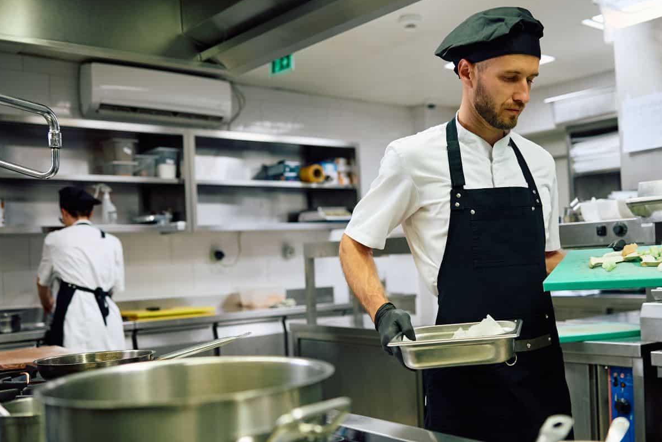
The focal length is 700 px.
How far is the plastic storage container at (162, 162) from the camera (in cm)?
517.2
